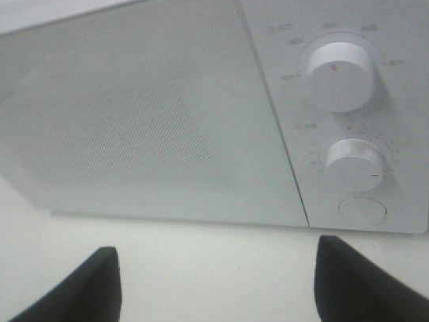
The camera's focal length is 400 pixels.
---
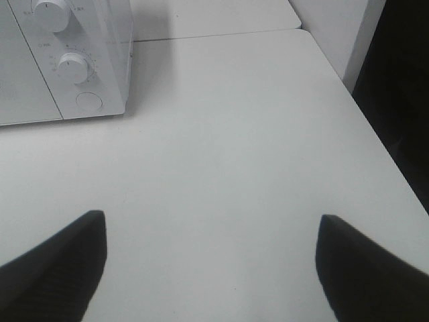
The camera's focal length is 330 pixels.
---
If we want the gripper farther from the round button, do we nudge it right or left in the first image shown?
Left.
